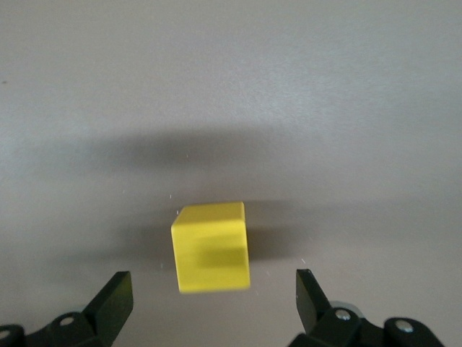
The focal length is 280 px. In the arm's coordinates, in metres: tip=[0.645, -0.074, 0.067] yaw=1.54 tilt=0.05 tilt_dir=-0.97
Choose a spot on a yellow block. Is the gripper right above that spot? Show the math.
Yellow block: at (209, 236)
Spot straight below the gripper: (215, 270)
Offset right in the picture ≈ -0.004 m
Offset up in the picture ≈ 0.022 m
Picture right, in the arm's axes = (cos(yaw), sin(yaw)) = (cos(1.54), sin(1.54)) = (0.031, 1.000)
Picture up, in the arm's axes = (-sin(yaw), cos(yaw)) = (-1.000, 0.031)
Move = offset right × picture right + offset up × picture up = -0.004 × (0.031, 1.000) + 0.022 × (-1.000, 0.031) = (-0.022, -0.003) m
Target = tip + move = (0.645, -0.074) + (-0.022, -0.003) = (0.623, -0.077) m
Distance to move = √((-0.022)² + (-0.003)²) = 0.022 m
Lined up (within 0.02 m)? 0.022 ≥ 0.02, so no
